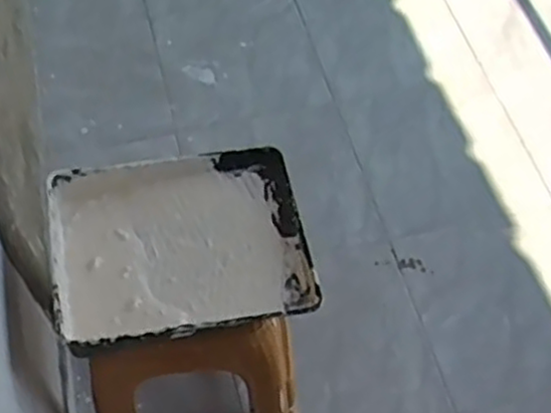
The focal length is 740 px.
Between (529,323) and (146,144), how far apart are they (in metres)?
0.902

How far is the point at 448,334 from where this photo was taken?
1.468 meters

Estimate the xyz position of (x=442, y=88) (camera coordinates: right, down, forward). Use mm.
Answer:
(402, -283, 1801)

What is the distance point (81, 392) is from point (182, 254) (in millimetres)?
469

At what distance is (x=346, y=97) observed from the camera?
5.682 ft

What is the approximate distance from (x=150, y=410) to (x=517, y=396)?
0.705m

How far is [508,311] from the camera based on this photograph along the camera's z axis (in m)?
1.508

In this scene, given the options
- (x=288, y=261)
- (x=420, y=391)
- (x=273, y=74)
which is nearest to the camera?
(x=288, y=261)

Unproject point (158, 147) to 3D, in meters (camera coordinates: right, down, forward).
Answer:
(-0.268, -0.136, 1.678)

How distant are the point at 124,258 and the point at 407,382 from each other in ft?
2.120

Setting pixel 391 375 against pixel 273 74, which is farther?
pixel 273 74

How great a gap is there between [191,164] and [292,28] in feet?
2.969

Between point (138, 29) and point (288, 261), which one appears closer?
point (288, 261)

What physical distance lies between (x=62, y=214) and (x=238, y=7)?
105.9 cm

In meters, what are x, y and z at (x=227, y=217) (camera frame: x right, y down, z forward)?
(-0.070, 0.016, 1.076)

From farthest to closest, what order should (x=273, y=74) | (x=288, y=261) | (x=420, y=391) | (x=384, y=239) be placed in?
(x=273, y=74) → (x=384, y=239) → (x=420, y=391) → (x=288, y=261)

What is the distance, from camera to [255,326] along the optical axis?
1.007 meters

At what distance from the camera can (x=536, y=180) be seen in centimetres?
166.0

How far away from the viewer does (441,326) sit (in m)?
1.477

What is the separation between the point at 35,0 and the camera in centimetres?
186.7

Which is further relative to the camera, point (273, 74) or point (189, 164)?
point (273, 74)

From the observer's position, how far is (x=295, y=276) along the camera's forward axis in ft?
3.357

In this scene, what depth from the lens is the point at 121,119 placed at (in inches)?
67.00
